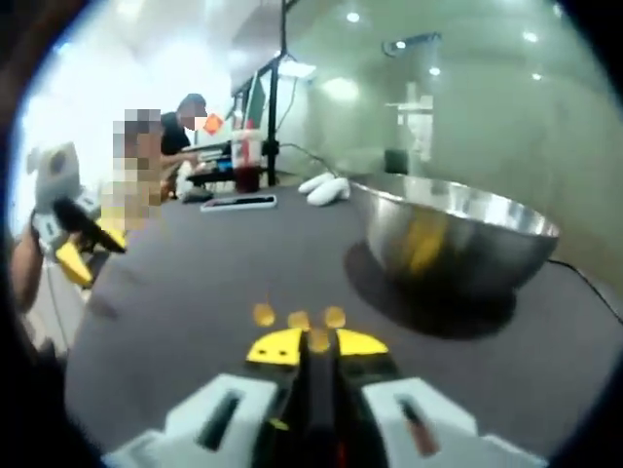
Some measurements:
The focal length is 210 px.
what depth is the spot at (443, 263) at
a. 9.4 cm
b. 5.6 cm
a

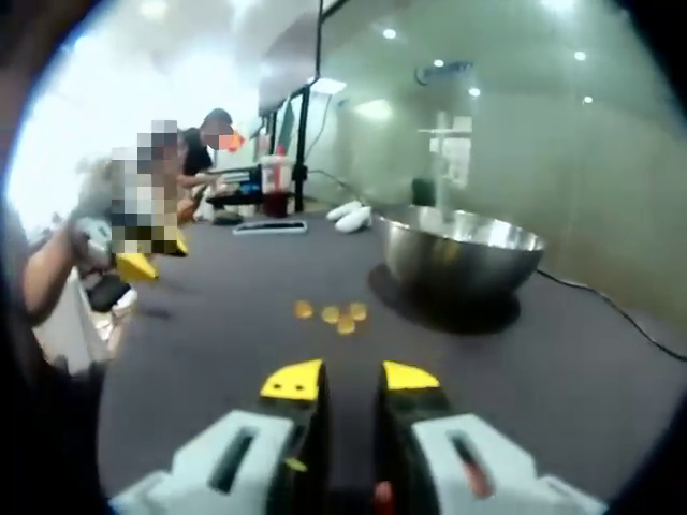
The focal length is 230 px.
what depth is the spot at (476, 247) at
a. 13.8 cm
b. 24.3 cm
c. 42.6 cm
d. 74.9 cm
a

